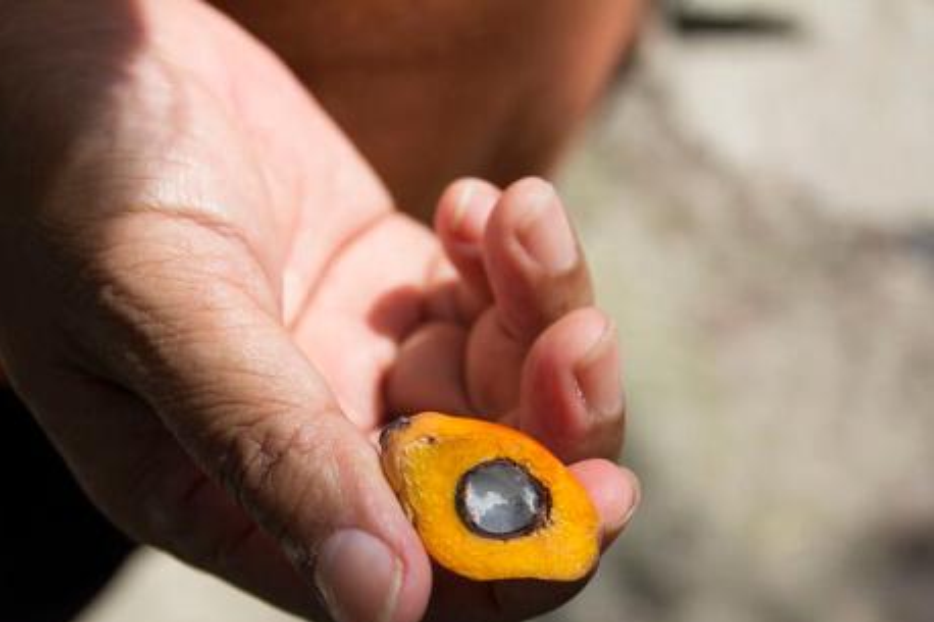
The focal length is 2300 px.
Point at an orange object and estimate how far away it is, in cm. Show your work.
Location: (490, 500)
Edge pixels: (382, 435), (594, 561)
Apparent size = sqrt((594 - 382)^2 + (561 - 435)^2) = 247 px
Real size ≈ 3.7 cm
Depth = focal length * real size / apparent size = 2300 * 3.7 / 247 = 34.5 cm
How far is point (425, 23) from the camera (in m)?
0.41
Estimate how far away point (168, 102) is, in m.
0.37
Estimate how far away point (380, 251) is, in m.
0.41
